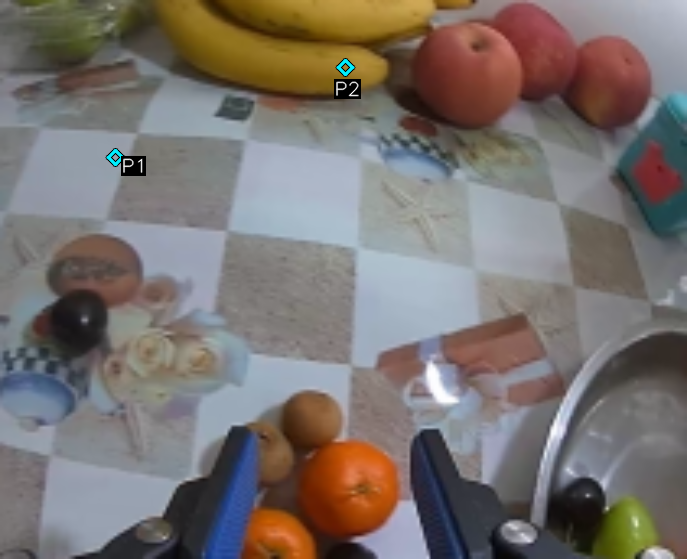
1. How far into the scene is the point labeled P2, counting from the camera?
28.0 cm
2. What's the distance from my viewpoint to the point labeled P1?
24.9 cm
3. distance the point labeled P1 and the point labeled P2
14.7 cm
